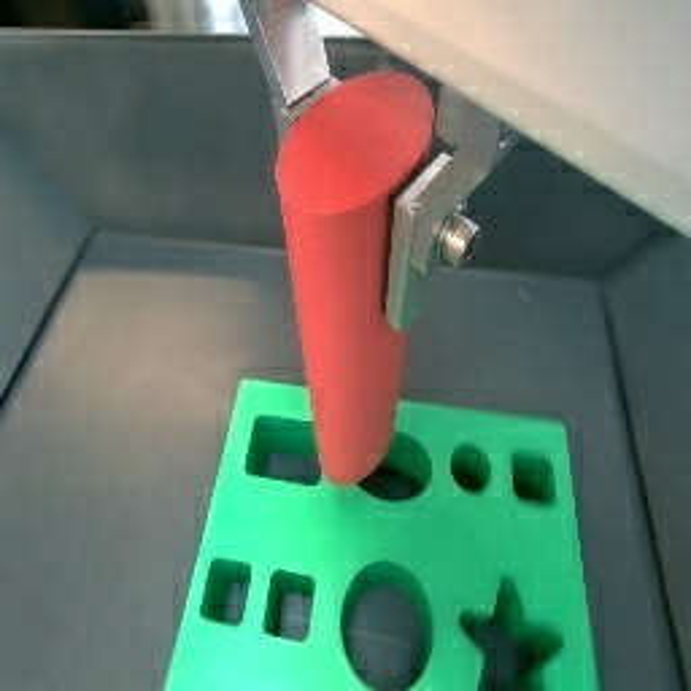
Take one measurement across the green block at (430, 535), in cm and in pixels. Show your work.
Real span ≈ 23.1 cm
Edge pixels: (203, 535), (576, 535)
Apparent span = 576 - 203 = 373 px
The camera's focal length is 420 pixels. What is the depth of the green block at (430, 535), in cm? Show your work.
Distance = focal length · real span / apparent span = 420 · 23.1 / 373 = 26.0 cm
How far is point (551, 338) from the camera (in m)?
0.378
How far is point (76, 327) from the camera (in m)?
0.411
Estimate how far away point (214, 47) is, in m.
0.340
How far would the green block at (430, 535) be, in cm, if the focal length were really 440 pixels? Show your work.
Distance = focal length · real span / apparent span = 440 · 23.1 / 373 = 27.2 cm
